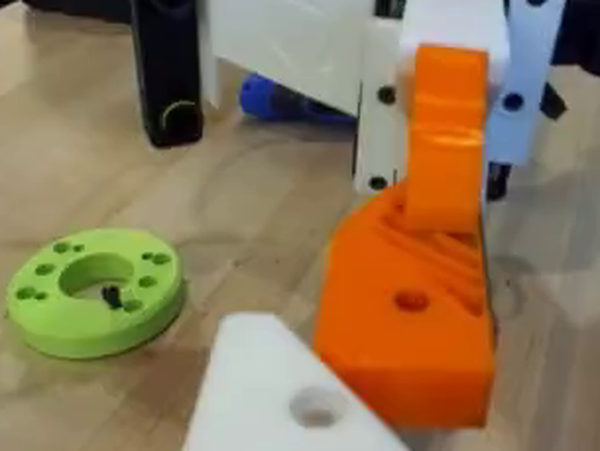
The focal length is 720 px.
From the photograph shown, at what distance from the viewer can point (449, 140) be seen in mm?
181

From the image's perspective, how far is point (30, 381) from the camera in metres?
0.374

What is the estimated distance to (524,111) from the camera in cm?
25.6

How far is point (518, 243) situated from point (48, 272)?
0.279 m

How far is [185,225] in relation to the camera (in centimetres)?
47.5

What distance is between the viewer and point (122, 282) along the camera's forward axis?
42.4 cm

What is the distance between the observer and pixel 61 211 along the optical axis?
491mm

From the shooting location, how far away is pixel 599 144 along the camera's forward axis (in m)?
0.548

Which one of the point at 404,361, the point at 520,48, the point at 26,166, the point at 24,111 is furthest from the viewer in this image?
the point at 24,111

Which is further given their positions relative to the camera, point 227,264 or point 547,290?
point 227,264

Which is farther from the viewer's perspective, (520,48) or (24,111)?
(24,111)

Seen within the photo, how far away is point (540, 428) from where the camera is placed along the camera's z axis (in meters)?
0.333

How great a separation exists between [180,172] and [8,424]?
221mm

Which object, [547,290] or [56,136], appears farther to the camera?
[56,136]

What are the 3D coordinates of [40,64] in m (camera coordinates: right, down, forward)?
(-0.224, -0.142, 0.675)

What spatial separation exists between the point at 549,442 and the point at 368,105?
184 millimetres

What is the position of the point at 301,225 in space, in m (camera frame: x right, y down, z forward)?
(0.002, 0.000, 0.471)

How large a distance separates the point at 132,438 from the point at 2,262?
0.162 m

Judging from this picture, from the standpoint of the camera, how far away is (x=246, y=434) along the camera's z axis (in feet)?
0.416

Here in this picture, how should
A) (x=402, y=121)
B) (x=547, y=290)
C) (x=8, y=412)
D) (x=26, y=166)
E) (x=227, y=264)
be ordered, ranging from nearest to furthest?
1. (x=402, y=121)
2. (x=8, y=412)
3. (x=547, y=290)
4. (x=227, y=264)
5. (x=26, y=166)

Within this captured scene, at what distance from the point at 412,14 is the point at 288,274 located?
238 millimetres

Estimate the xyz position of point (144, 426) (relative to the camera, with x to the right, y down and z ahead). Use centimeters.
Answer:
(-7.1, 9.4, 34.8)

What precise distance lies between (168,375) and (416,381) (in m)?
0.249
